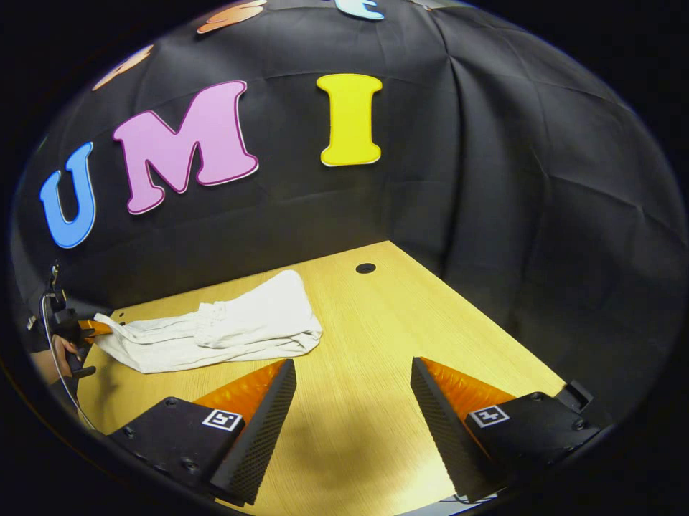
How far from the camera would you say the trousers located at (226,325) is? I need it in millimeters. 445 millimeters
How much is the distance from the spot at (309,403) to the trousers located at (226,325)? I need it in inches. 10.9 inches
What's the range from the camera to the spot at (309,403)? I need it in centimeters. 28.4 centimeters
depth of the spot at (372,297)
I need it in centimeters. 53.3 centimeters
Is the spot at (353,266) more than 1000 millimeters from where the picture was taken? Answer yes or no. no
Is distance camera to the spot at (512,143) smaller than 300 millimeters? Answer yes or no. no
